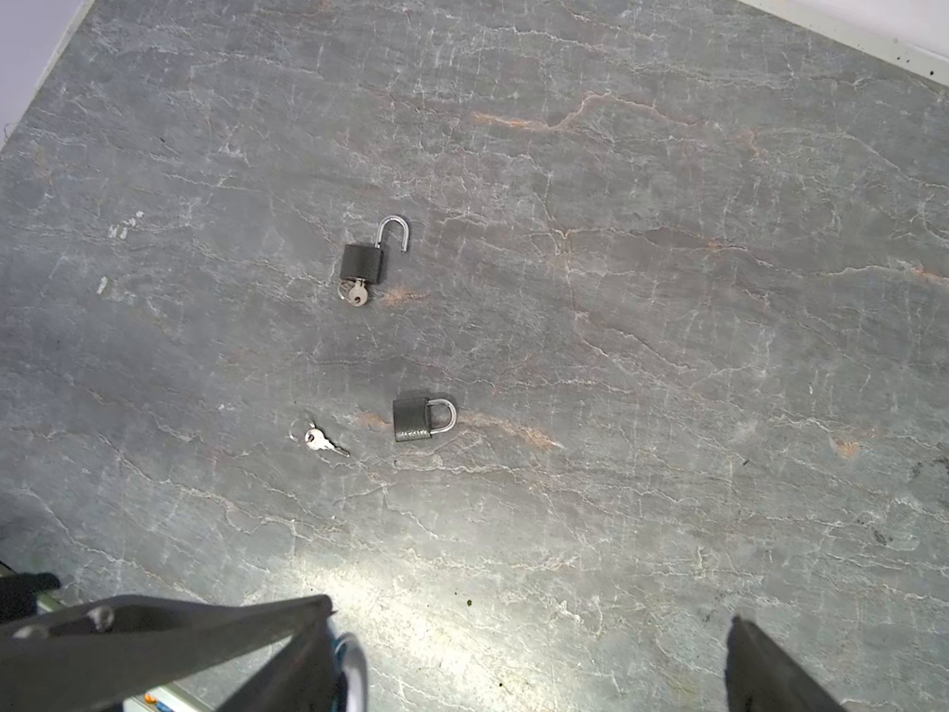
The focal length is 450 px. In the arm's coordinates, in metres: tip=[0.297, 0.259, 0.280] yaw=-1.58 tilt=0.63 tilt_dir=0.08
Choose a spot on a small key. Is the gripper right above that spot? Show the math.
Small key: at (316, 442)
Where the gripper would land: (545, 515)
Gap right in the picture ≈ -0.192 m
Gap up in the picture ≈ 0.054 m
Picture right, in the arm's axes = (cos(yaw), sin(yaw)) = (cos(-1.58), sin(-1.58)) = (-0.009, -1.000)
Picture up, in the arm's axes = (-sin(yaw), cos(yaw)) = (1.000, -0.009)
Move = gap right × picture right + gap up × picture up = -0.192 × (-0.009, -1.000) + 0.054 × (1.000, -0.009) = (0.056, 0.192) m
New position = tip + move = (0.297, 0.259) + (0.056, 0.192) = (0.353, 0.451) m
Distance to move = √(0.056² + 0.192²) = 0.200 m
Lined up (within 0.02 m)? 0.200 ≥ 0.02, so no
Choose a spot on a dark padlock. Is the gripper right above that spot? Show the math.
Dark padlock: at (411, 411)
Where the gripper would land: (545, 515)
Gap right in the picture ≈ -0.108 m
Gap up in the picture ≈ 0.076 m
Picture right, in the arm's axes = (cos(yaw), sin(yaw)) = (cos(-1.58), sin(-1.58)) = (-0.009, -1.000)
Picture up, in the arm's axes = (-sin(yaw), cos(yaw)) = (1.000, -0.009)
Move = gap right × picture right + gap up × picture up = -0.108 × (-0.009, -1.000) + 0.076 × (1.000, -0.009) = (0.077, 0.107) m
New position = tip + move = (0.297, 0.259) + (0.077, 0.107) = (0.374, 0.366) m
Distance to move = √(0.077² + 0.107²) = 0.132 m
Lined up (within 0.02 m)? 0.132 ≥ 0.02, so no
